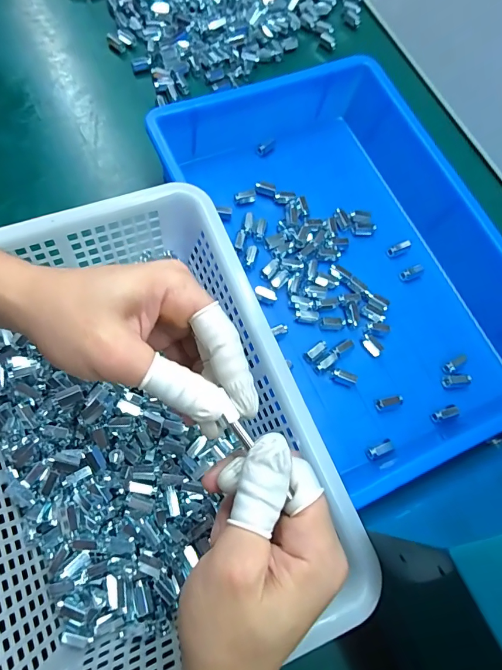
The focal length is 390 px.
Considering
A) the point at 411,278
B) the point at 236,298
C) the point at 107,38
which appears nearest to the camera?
the point at 236,298

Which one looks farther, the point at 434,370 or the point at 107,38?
the point at 107,38

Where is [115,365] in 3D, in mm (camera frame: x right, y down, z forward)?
(-62, 15, 174)

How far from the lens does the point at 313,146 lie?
464 mm

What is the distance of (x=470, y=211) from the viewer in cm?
39.5

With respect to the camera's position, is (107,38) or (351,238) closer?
(351,238)

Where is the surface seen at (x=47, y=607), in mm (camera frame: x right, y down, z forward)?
(-141, 188, 249)

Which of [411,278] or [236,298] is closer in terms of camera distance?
[236,298]

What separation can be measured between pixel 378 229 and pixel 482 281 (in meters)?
0.11

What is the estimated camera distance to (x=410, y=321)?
1.301 ft

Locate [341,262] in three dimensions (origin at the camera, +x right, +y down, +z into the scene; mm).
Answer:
(85, -69, 401)

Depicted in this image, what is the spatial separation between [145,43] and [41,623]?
22.50 inches

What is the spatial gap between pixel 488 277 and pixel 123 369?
1.188 feet

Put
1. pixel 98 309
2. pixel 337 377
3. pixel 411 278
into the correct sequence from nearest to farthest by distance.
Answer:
pixel 98 309, pixel 337 377, pixel 411 278

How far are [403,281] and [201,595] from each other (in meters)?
0.34

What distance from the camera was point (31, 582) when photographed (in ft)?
0.81

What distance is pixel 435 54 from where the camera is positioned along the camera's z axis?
0.55m

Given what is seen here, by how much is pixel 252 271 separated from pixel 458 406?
0.22m

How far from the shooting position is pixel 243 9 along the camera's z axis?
1.594 ft

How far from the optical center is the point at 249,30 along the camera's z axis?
48.2cm

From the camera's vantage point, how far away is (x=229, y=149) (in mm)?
422

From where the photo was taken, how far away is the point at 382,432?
13.83 inches

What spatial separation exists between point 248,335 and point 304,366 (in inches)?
3.63
